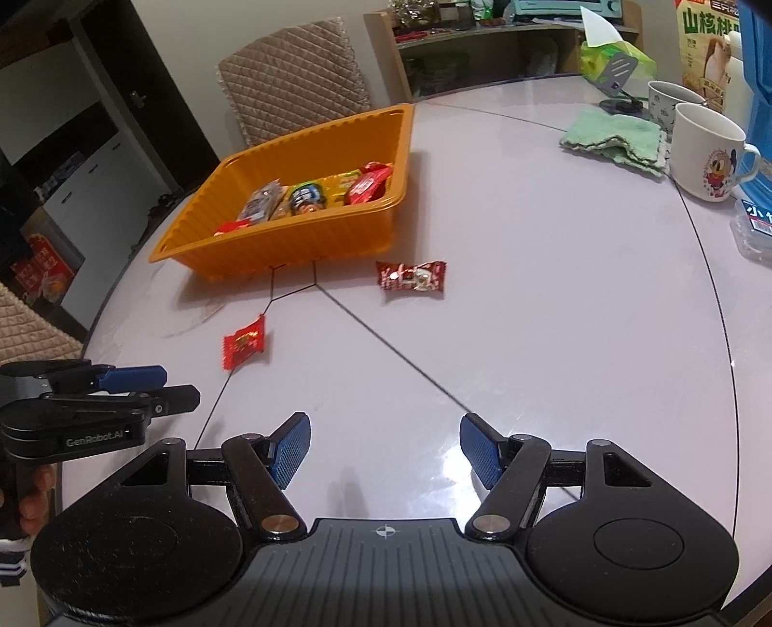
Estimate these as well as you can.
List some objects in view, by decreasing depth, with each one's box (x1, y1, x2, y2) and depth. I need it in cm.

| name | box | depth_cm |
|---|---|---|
| beige quilted chair | [218, 18, 371, 146] | 91.1 |
| yellow snack bag | [318, 169, 362, 206] | 40.5 |
| orange plastic basket | [150, 105, 414, 279] | 38.1 |
| red candy packet | [214, 218, 253, 236] | 37.3 |
| red candy packet | [345, 165, 393, 204] | 30.1 |
| green cloth | [560, 108, 666, 177] | 28.3 |
| red candy packet | [223, 314, 265, 371] | 27.7 |
| red candy packet | [376, 261, 446, 293] | 26.6 |

